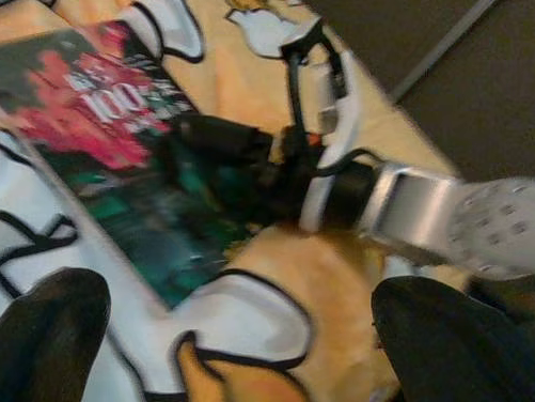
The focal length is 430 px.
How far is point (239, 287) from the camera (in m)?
0.263
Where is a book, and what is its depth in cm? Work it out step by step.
Position in the image: (85, 93)
Edges: (37, 36), (225, 261)
Size in pixels = √((225 - 37)² + (261 - 36)²) = 293 px
Actual size ≈ 19.0 cm
Distance from the camera = focal length · actual size / size in pixels = 430 · 19.0 / 293 = 27.9 cm
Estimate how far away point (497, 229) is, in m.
0.232
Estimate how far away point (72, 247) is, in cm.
21.8
